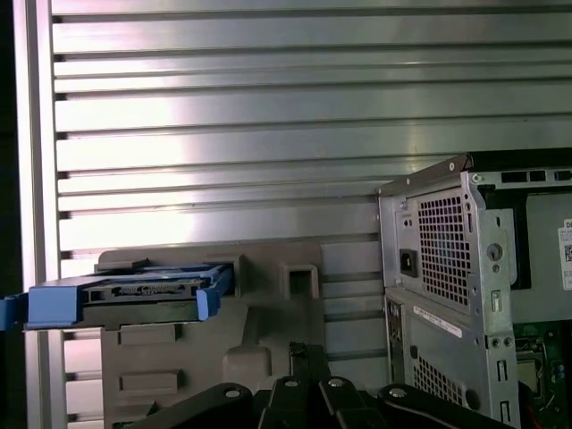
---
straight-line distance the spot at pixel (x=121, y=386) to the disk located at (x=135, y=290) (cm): 19
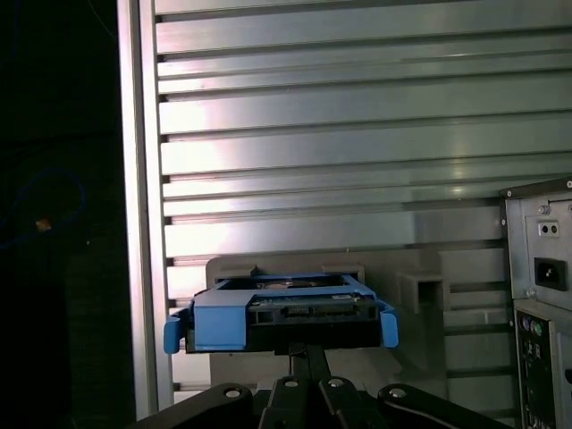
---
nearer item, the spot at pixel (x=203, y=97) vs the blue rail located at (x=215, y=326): blue rail located at (x=215, y=326)
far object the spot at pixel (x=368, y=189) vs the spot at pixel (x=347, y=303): spot at pixel (x=368, y=189)
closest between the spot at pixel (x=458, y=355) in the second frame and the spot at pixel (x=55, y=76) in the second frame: spot at pixel (x=458, y=355) in the second frame
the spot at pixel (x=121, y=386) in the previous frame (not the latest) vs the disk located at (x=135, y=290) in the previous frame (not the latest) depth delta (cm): 13
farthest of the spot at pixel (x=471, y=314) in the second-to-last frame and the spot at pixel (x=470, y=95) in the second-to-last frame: spot at pixel (x=470, y=95) in the second-to-last frame
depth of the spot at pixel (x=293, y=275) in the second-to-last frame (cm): 33
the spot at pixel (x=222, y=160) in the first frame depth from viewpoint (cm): 36
